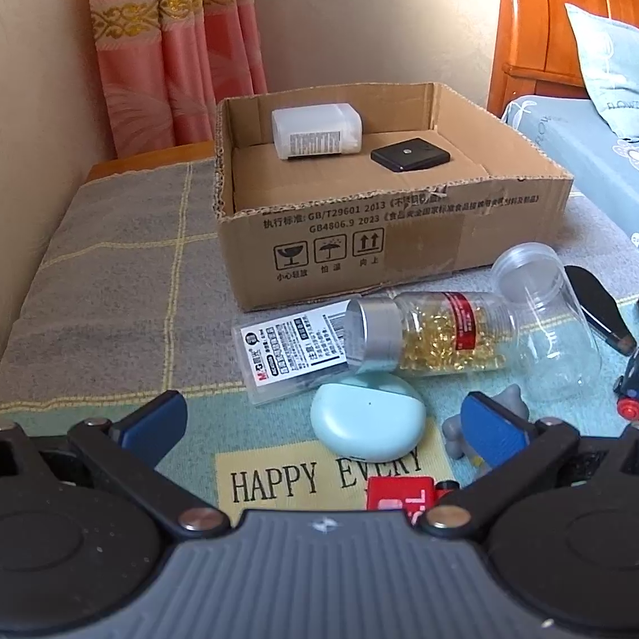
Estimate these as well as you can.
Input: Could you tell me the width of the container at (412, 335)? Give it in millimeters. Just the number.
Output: 43
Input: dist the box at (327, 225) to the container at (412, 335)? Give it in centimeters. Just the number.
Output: 8.2
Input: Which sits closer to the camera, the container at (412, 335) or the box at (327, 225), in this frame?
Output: container
